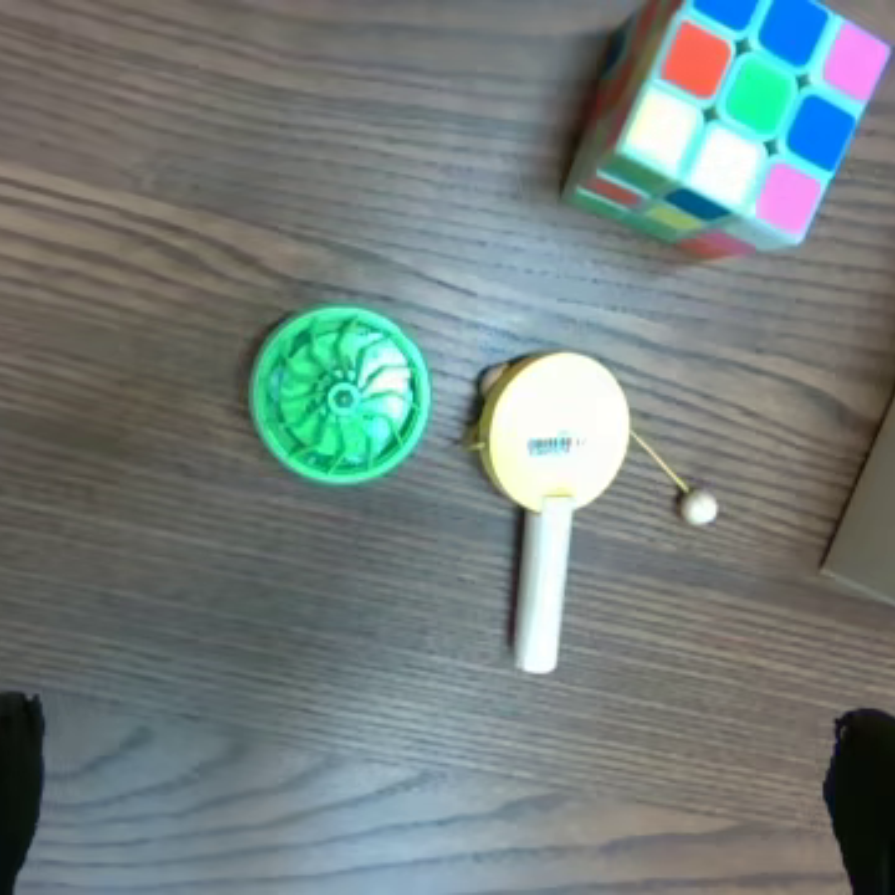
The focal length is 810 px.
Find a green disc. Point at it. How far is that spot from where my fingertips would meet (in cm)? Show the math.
Where the fingertips would meet: at (433, 736), depth ≈ 9.5 cm
Green disc: at (341, 386), depth ≈ 23.0 cm
Ahead = object depth - fingertip depth = 23.0 - 9.5 = 13.5 cm
Right of the fingertips ≈ -2.8 cm
Down from the fingertips ≈ -5.2 cm
Distance = √(ahead² + right² + down²) = √(13.5² + (-2.8)² + (-5.2)²) = 14.7 cm
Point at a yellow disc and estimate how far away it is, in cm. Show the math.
Position in the image: (555, 413)
Opposite edges: (546, 357), (561, 495)
Span in the image = √((561 - 546)² + (495 - 357)²) = 139 px
Actual span ≈ 4.3 cm
Distance = focal length × actual span / span in the image = 810 × 4.3 / 139 = 25.1 cm
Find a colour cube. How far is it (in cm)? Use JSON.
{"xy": [739, 83], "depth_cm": 20.2}
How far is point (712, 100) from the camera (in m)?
0.202
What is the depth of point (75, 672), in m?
0.254
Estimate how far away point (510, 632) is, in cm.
27.2
